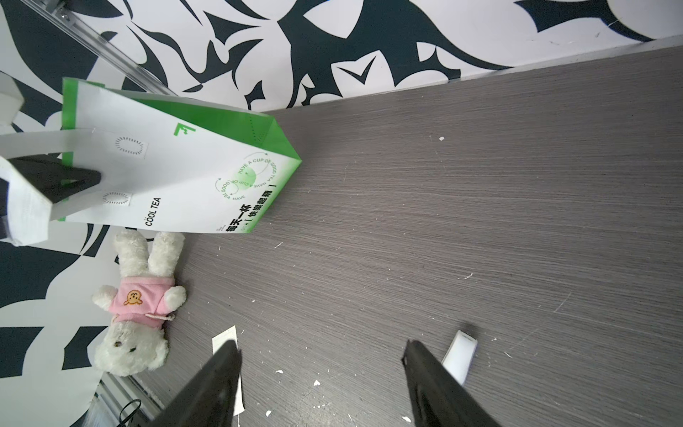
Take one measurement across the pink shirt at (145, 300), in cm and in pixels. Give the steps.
Real size: about 11.7 cm
Opposite edges: (114, 296), (165, 303)
Size in the image = sqrt((165 - 114)^2 + (303 - 296)^2) = 51 px
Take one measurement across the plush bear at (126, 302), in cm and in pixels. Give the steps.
Real size: about 20.0 cm
Opposite edges: (94, 302), (183, 302)
Size in the image = 183 - 94 = 89 px
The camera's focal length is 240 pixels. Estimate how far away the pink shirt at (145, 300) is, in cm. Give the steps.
Depth = focal length * real size / size in the image = 240 * 11.7 / 51 = 55.1 cm
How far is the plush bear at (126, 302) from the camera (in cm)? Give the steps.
Depth = focal length * real size / size in the image = 240 * 20.0 / 89 = 53.9 cm
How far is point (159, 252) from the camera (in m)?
0.586
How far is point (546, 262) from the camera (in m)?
0.285
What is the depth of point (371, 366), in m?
0.345
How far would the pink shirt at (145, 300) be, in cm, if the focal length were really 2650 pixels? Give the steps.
Depth = focal length * real size / size in the image = 2650 * 11.7 / 51 = 607.9 cm
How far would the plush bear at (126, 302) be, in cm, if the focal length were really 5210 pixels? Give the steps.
Depth = focal length * real size / size in the image = 5210 * 20.0 / 89 = 1170.8 cm
